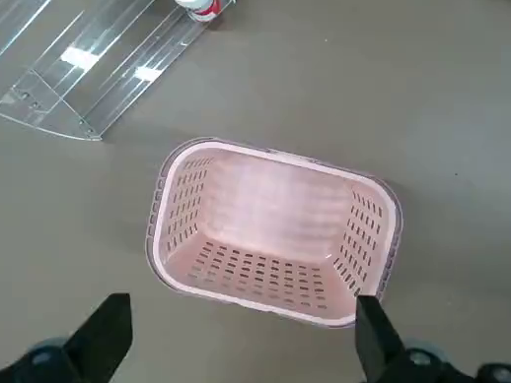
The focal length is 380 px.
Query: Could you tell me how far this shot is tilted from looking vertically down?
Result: 9°.
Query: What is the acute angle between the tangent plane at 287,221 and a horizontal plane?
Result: 1°.
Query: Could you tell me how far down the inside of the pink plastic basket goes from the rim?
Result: 17.1 centimeters.
